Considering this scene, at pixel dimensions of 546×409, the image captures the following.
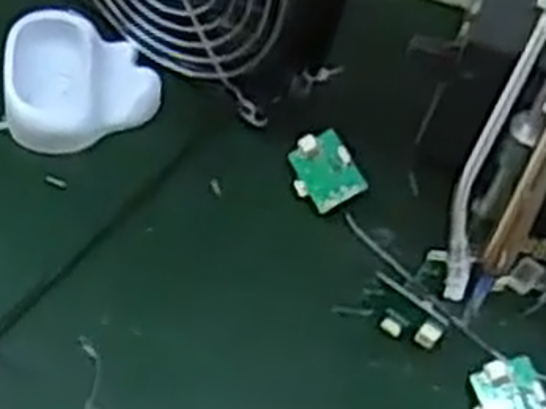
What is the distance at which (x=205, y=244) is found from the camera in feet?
1.38

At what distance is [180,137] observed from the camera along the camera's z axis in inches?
17.49

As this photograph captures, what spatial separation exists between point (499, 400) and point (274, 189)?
0.371 feet

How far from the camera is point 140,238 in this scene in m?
0.42

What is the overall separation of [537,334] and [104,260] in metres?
0.16

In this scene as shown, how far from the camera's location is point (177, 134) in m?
0.45

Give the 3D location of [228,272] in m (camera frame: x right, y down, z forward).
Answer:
(-0.016, 0.025, 0.414)

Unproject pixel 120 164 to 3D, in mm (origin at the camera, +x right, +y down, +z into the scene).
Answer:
(-59, -16, 434)

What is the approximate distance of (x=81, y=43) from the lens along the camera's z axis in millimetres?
445

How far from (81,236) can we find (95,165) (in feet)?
0.11

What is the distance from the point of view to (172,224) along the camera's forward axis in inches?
16.63

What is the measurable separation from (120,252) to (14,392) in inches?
2.74

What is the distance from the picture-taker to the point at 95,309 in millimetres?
396

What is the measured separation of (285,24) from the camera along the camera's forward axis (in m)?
0.41

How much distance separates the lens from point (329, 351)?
40.2cm

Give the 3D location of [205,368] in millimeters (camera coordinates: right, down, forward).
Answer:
(-24, 58, 391)

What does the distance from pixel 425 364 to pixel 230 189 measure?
98 mm

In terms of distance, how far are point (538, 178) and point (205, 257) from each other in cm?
14.7
